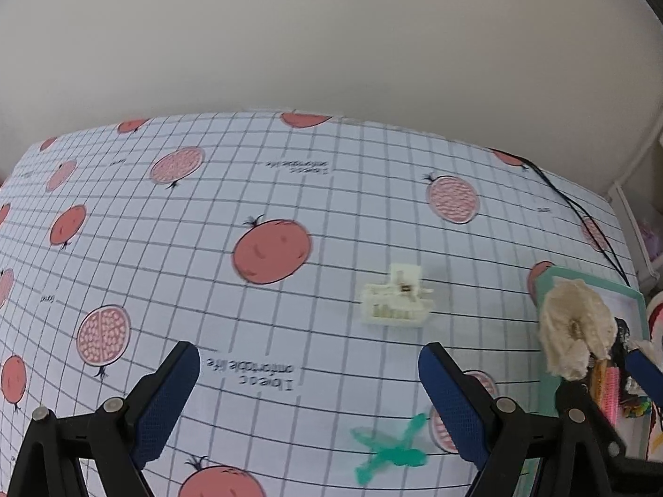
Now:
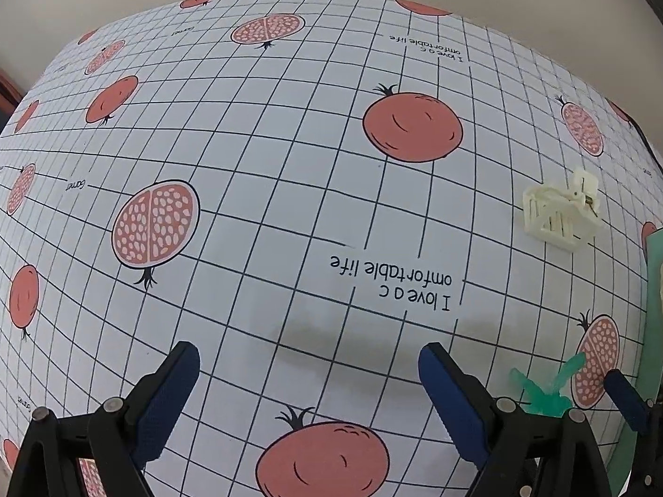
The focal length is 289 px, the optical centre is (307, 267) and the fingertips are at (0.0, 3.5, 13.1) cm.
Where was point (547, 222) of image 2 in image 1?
[374, 312]
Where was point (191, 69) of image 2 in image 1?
[122, 206]
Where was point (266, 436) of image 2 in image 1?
[181, 475]
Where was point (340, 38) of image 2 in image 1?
[227, 172]
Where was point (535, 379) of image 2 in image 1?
[382, 435]
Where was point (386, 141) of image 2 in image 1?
[248, 269]
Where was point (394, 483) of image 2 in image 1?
out of view
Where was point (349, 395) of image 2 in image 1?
[227, 448]
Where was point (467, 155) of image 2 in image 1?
[312, 268]
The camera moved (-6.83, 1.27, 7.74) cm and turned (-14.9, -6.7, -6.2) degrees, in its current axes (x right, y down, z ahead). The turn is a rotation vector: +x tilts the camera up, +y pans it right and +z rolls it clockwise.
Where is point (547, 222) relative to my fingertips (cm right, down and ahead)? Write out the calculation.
In image 1: (374, 312)
Lens distortion: too large to triangulate
Depth by eye ≈ 13.3 cm
Right of the camera ≈ 15.1 cm
Down from the camera ≈ -2.8 cm
From the fingertips = (right, down, depth) - fingertips = (15.1, -2.8, 13.3) - (0.0, 3.5, 13.1) = (15.1, -6.3, 0.2) cm
Would the fingertips close on that exact spot? no
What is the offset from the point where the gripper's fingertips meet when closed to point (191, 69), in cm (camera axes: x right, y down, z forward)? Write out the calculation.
In image 1: (122, 206)
Lens distortion: too large to triangulate
Depth by eye ≈ 20.1 cm
Right of the camera ≈ -10.6 cm
Down from the camera ≈ -18.0 cm
From the fingertips = (right, down, depth) - fingertips = (-10.6, -18.0, 20.1) - (0.0, 3.5, 13.1) = (-10.6, -21.5, 7.0) cm
Would the fingertips close on that exact spot? no
